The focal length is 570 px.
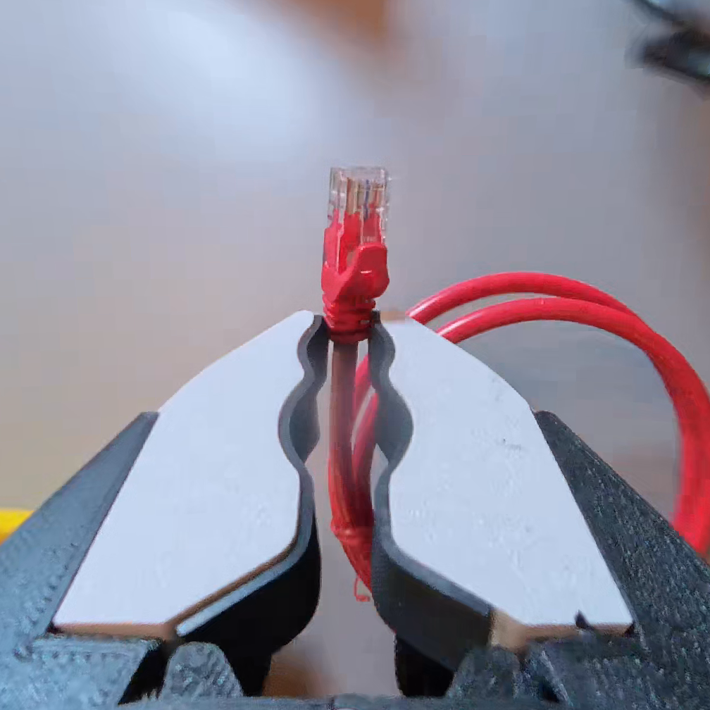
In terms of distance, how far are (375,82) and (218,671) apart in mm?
224

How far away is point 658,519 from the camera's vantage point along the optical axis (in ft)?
0.25

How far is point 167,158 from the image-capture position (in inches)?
9.37

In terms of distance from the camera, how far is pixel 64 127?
0.816 ft

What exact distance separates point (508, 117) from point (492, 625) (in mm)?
200

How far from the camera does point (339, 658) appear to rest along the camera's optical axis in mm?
194

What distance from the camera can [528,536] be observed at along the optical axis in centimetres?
7.4

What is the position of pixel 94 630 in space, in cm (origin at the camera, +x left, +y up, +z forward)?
(2.9, -3.1, 6.2)

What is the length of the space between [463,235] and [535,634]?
16.9cm

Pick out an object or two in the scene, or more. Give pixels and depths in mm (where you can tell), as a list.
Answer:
- red ethernet cord (685, 403)
- grey table (110, 92): 248 mm

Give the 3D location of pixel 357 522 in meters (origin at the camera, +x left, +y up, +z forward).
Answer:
(-0.001, -0.045, 0.152)

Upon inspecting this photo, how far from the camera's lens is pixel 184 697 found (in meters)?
0.06

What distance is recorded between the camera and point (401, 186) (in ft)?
0.72

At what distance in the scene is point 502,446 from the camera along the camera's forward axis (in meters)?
0.09
